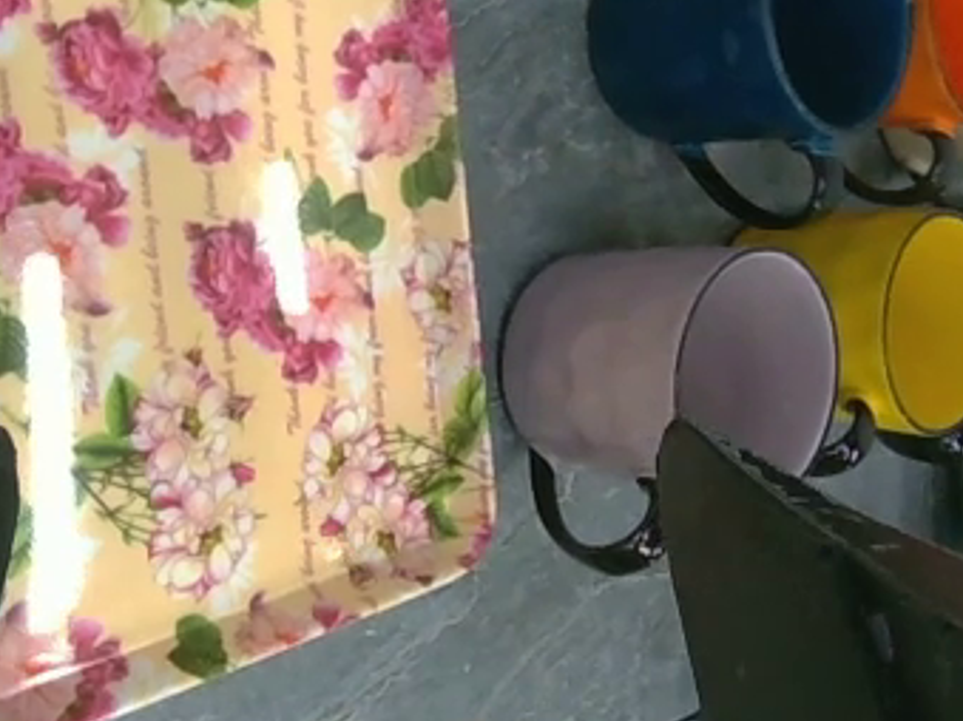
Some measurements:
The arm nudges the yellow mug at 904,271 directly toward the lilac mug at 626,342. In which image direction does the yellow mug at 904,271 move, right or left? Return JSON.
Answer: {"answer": "left"}
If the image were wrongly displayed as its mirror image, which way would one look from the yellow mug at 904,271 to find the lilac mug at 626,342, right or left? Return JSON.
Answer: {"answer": "right"}
